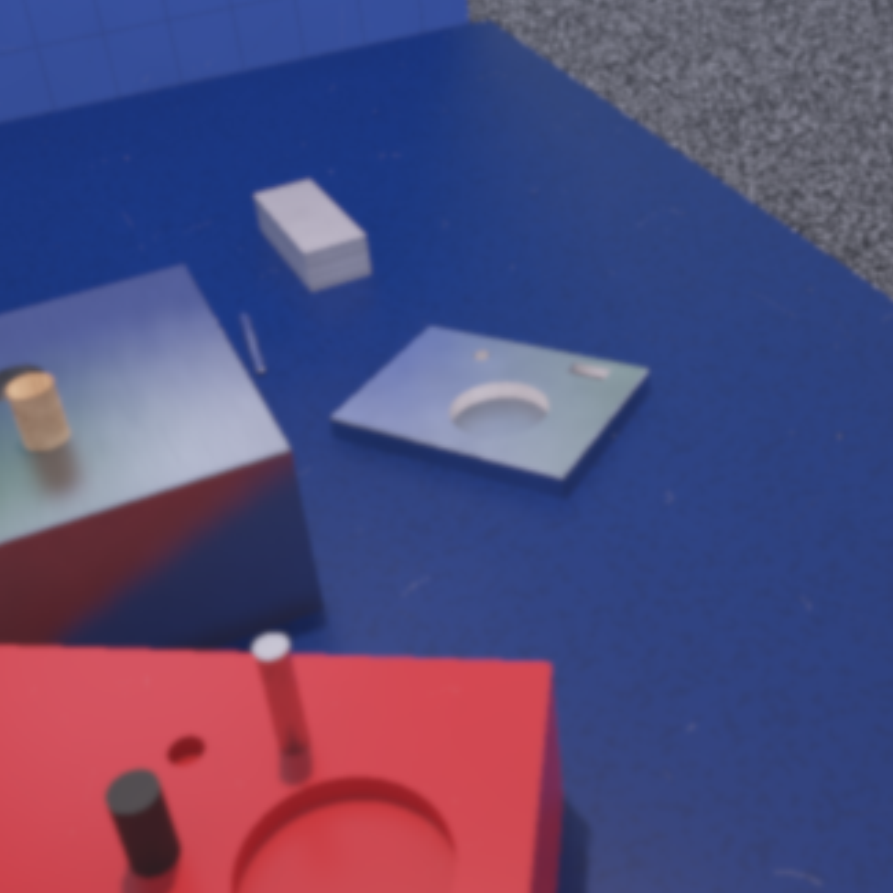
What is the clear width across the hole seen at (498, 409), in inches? 1.3
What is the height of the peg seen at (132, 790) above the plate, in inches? 0.7
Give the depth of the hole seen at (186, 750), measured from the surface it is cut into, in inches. 0.2
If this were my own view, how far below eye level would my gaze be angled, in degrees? 35
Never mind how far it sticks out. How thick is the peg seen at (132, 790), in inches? 0.4
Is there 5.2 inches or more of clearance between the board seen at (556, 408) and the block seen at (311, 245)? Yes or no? no
